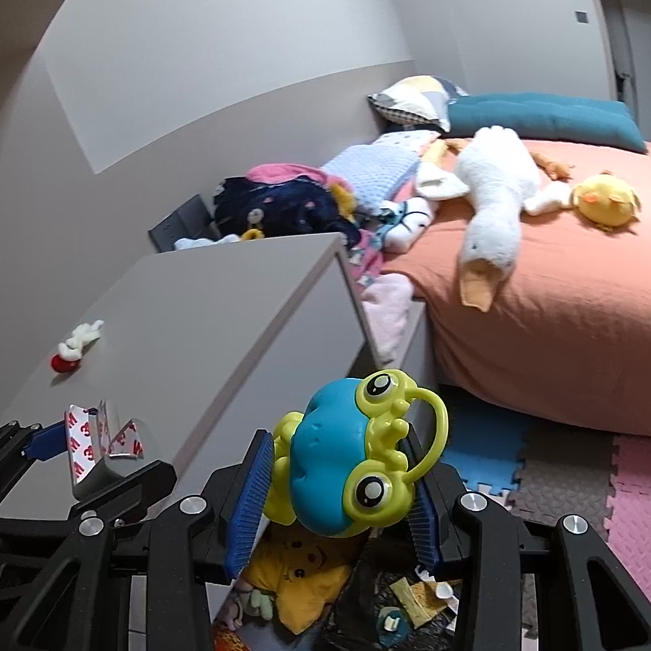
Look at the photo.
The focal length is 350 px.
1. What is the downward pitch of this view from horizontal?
38 deg.
